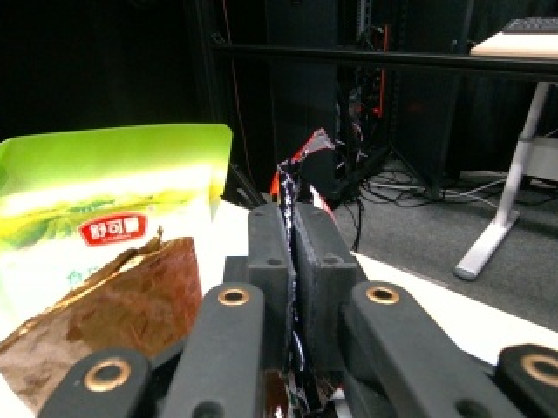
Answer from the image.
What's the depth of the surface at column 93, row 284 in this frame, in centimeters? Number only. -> 13.9
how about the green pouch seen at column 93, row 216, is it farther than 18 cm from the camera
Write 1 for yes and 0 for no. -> 1
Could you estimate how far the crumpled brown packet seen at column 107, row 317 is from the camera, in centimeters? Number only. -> 14.5
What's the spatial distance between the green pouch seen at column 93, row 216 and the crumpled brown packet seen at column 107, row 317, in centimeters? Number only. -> 10.0
